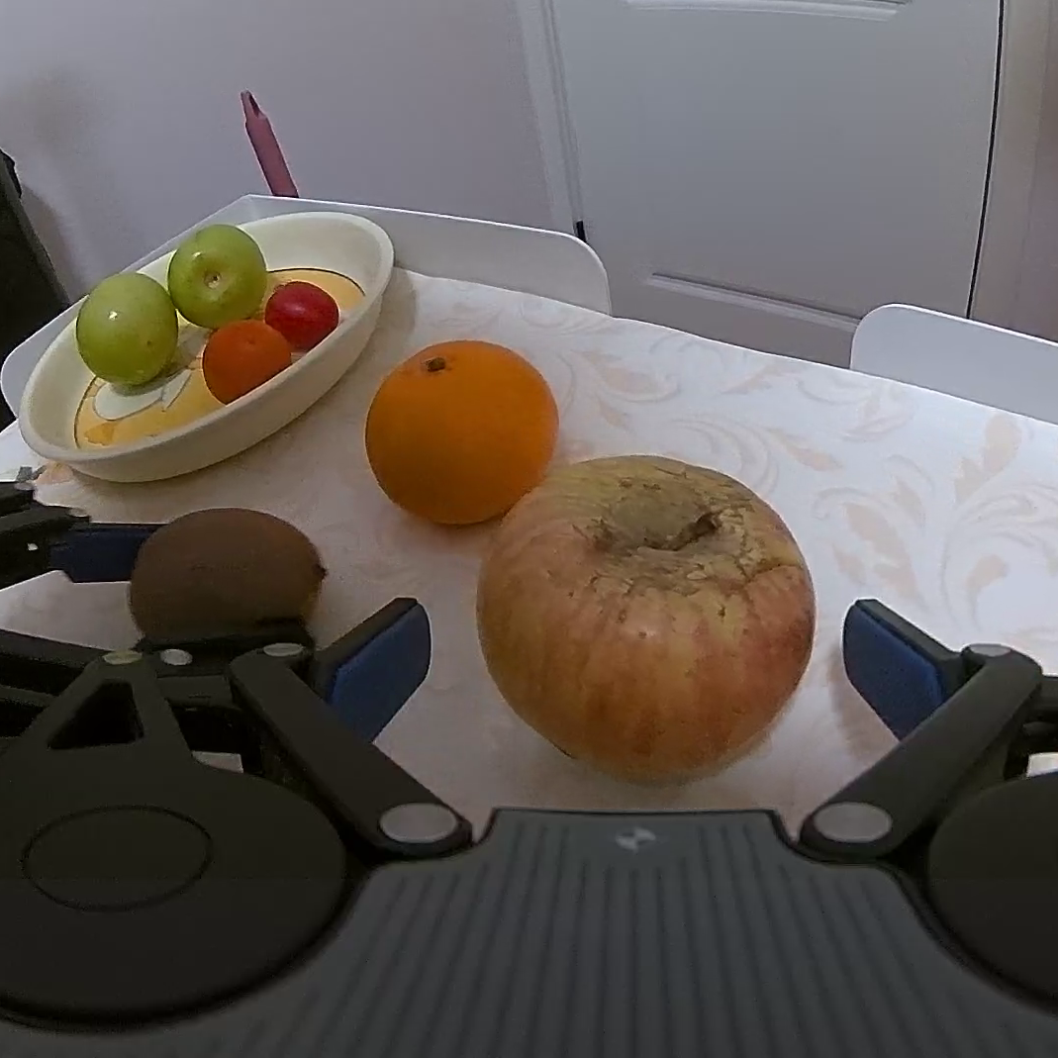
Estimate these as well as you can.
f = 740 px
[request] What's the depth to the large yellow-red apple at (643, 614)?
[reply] 0.112 meters
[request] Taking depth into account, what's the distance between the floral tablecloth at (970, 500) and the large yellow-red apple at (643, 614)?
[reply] 0.149 meters
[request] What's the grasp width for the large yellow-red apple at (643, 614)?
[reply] 0.059 meters
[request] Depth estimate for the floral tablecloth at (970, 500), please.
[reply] 0.216 meters
